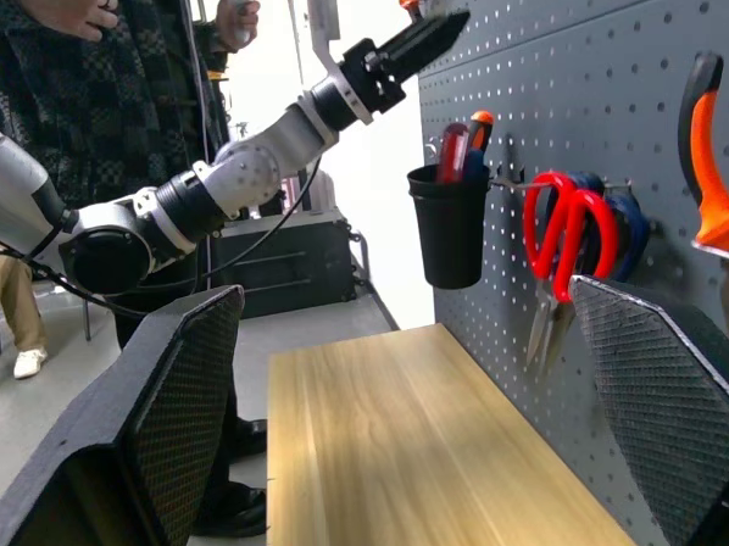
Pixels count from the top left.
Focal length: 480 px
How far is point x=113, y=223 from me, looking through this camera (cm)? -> 39 cm
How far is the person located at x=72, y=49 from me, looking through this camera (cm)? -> 73 cm
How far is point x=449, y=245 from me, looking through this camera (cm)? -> 48 cm
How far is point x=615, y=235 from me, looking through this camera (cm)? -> 29 cm
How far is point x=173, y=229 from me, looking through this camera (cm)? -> 41 cm
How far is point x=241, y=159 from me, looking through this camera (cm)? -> 40 cm
